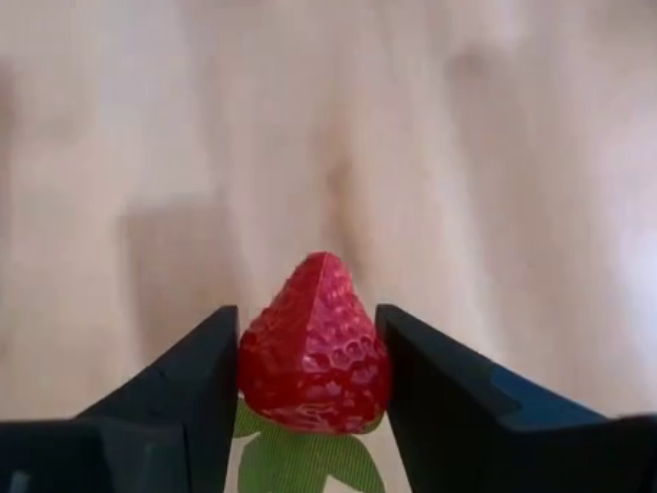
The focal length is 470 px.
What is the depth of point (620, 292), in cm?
19.2
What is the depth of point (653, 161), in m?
0.202
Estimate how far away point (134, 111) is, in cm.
18.0
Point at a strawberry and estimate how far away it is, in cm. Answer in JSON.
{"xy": [312, 352], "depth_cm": 8.5}
